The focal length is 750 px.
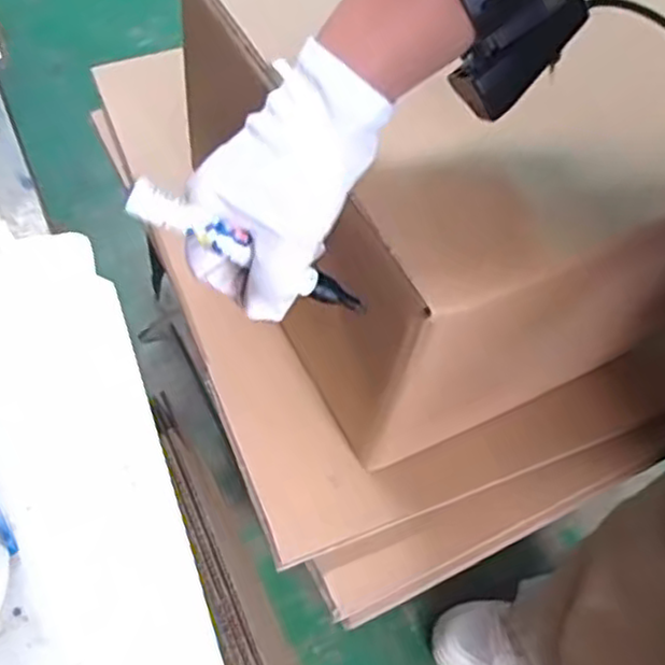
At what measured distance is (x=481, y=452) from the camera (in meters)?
0.555

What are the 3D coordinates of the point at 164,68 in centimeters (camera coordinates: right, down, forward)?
(-17.3, -27.2, 75.1)

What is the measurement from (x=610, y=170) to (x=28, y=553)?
1.167 feet

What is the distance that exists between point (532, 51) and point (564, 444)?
30.5cm

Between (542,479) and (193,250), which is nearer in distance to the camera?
(193,250)

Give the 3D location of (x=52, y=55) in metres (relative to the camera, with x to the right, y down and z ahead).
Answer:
(-0.609, -0.602, 1.570)

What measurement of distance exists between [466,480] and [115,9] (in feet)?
5.131

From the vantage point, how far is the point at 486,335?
0.413 metres

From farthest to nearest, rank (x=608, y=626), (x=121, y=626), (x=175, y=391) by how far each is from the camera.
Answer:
(x=175, y=391) → (x=608, y=626) → (x=121, y=626)

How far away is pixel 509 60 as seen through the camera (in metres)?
0.374

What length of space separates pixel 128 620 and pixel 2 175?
233 millimetres

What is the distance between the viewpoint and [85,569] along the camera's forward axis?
283mm

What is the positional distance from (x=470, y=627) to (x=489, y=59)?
0.812m

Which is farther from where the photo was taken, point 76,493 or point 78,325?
point 78,325

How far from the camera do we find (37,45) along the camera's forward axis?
157.5 cm

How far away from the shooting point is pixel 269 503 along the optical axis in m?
0.516

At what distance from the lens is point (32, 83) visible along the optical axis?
151.7cm

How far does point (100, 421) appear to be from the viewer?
0.314 meters

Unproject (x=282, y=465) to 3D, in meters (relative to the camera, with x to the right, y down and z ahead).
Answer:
(-0.036, 0.093, 0.527)

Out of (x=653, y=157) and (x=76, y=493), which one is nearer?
(x=76, y=493)

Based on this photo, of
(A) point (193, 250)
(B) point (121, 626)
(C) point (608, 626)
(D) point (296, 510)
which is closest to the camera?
(B) point (121, 626)

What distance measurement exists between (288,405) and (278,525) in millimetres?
87

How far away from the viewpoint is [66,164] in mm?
1410
